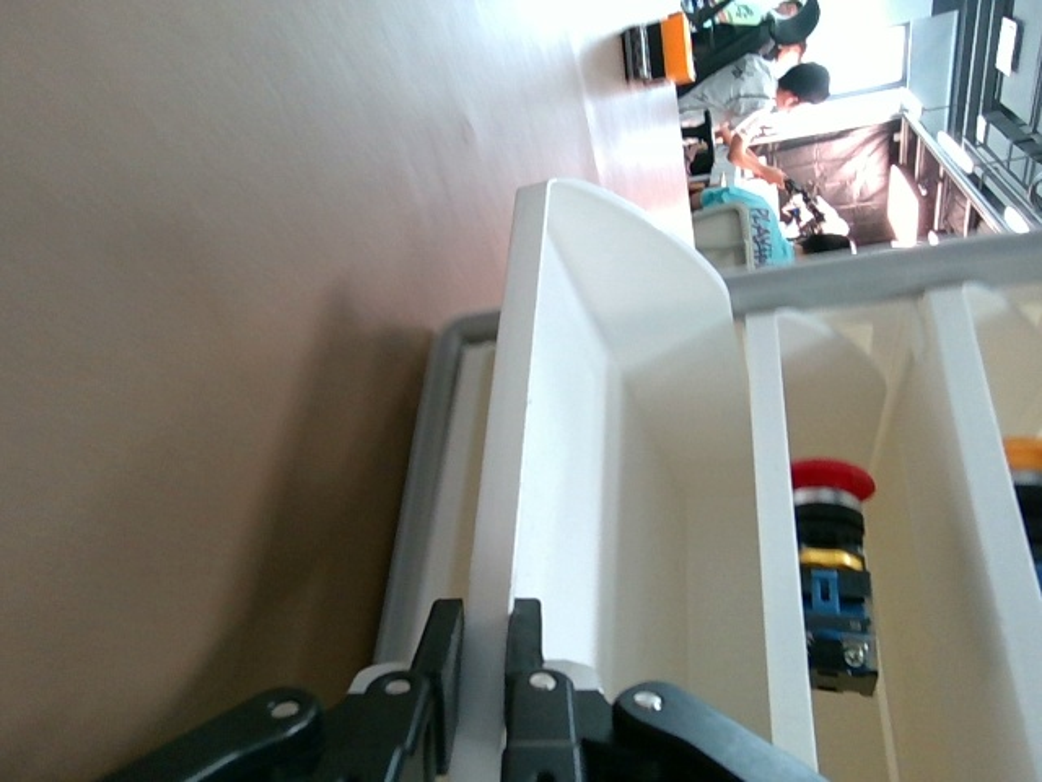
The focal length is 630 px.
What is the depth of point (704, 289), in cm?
25.6
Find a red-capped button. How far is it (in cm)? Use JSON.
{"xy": [811, 473], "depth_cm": 23.6}
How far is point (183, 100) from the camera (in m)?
0.183
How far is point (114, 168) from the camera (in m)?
0.162
